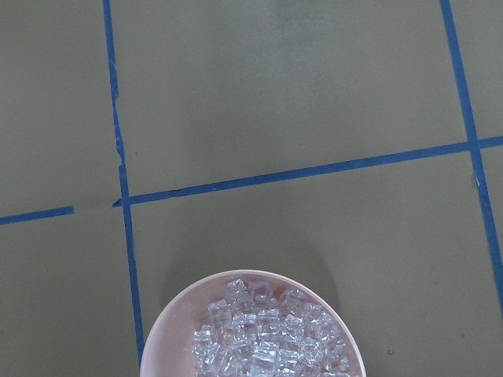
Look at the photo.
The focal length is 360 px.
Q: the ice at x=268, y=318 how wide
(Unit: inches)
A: 0.9 inches
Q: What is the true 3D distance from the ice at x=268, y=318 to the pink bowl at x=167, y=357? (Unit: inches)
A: 4.3 inches
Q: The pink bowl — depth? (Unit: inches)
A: 14.3 inches
